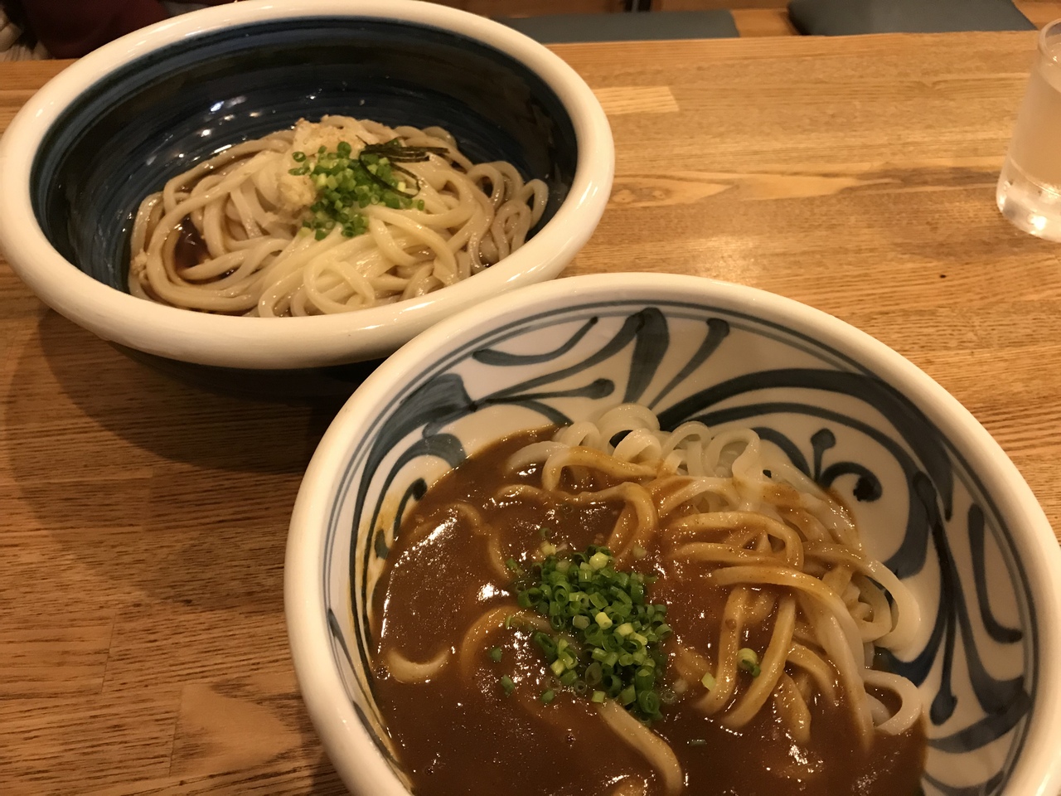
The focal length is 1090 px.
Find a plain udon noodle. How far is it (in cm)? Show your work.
Location: (338, 262)
Edge pixels: (132, 246), (542, 205)
Size in the image = √((542 - 132)² + (246 - 205)²) = 412 px
Real size ≈ 14.6 cm
Distance = focal length · real size / size in the image = 1090 · 14.6 / 412 = 38.6 cm
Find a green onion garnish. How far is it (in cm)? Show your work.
Location: (598, 628)
Edge pixels: (548, 555), (660, 716)
Size in the image = √((660 - 548)² + (716 - 555)²) = 196 px
Real size ≈ 5.0 cm
Distance = focal length · real size / size in the image = 1090 · 5.0 / 196 = 27.8 cm
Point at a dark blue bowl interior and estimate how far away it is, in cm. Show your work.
Location: (273, 98)
Edge pixels: (35, 162), (536, 76)
Size in the image = √((536 - 35)² + (162 - 76)²) = 508 px
Real size ≈ 18.4 cm
Distance = focal length · real size / size in the image = 1090 · 18.4 / 508 = 39.5 cm
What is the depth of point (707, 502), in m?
0.313
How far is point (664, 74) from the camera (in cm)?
49.7
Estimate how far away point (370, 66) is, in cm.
41.2
